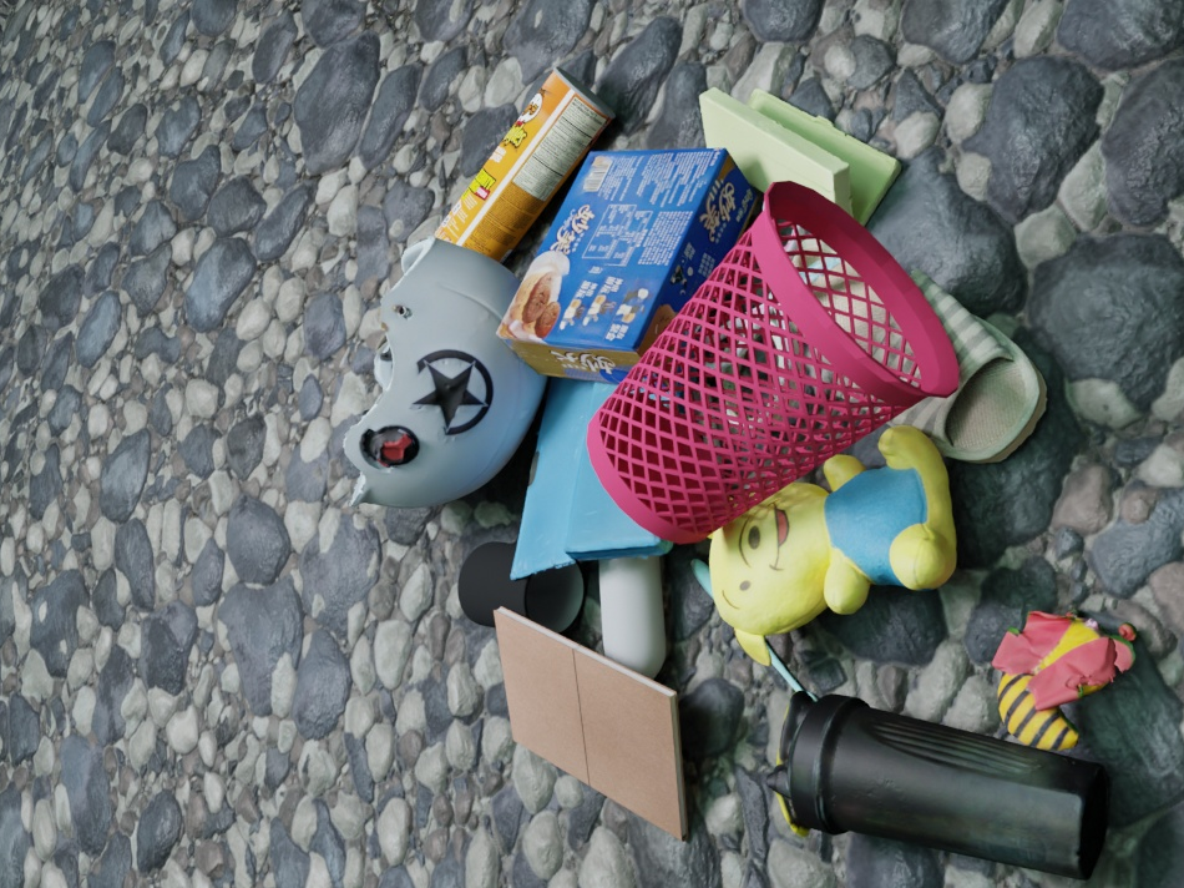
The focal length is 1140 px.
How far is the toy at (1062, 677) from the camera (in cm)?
73.9
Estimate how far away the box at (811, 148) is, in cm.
98.2
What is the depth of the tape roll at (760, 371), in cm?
95.1
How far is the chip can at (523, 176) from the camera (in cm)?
116.4
